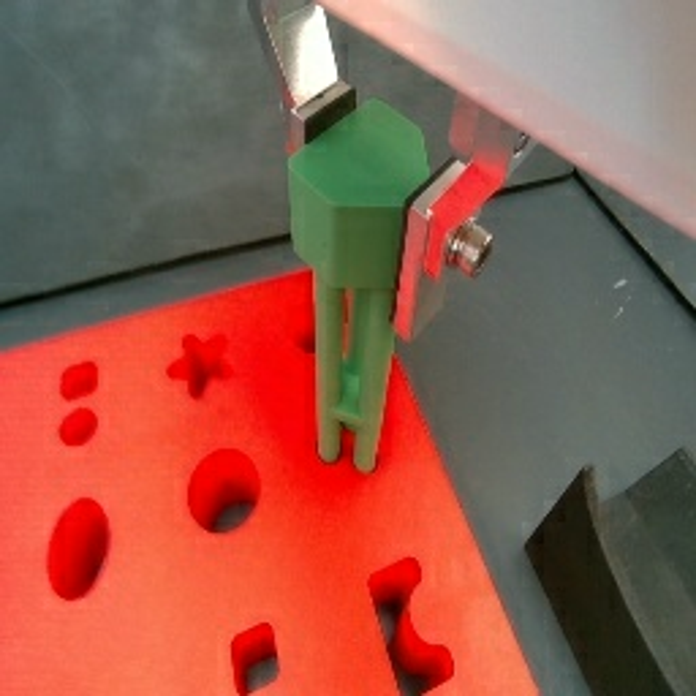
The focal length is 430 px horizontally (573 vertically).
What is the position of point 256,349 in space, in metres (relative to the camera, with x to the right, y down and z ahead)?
(-0.051, -0.001, 0.260)

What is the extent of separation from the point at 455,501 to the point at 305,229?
0.455 ft

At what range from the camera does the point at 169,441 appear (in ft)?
0.74

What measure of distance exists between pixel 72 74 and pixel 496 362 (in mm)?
369

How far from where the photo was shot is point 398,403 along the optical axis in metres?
0.24

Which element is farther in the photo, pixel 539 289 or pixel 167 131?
pixel 539 289

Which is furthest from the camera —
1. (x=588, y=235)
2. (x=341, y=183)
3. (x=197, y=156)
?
(x=588, y=235)

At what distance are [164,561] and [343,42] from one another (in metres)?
0.35

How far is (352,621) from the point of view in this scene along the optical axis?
18.6 centimetres

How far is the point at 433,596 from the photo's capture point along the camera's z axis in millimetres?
193

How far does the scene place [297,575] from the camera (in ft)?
0.64

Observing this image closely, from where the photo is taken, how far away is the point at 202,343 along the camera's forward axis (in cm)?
26.3

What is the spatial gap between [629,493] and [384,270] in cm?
23.4

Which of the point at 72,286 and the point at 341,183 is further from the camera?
the point at 72,286

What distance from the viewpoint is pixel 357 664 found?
17.8 centimetres

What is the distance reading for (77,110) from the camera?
33.0cm

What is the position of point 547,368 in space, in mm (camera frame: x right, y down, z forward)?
(161, 10, 328)

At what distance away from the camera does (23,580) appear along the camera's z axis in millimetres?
188

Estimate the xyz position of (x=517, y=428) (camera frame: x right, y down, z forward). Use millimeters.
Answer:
(126, 41, 300)

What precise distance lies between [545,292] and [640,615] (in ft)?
0.75

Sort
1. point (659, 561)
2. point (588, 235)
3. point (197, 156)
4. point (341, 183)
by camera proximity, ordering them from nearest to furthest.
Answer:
point (341, 183), point (659, 561), point (197, 156), point (588, 235)

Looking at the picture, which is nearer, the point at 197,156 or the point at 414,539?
the point at 414,539

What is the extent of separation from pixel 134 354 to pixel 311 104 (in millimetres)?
182
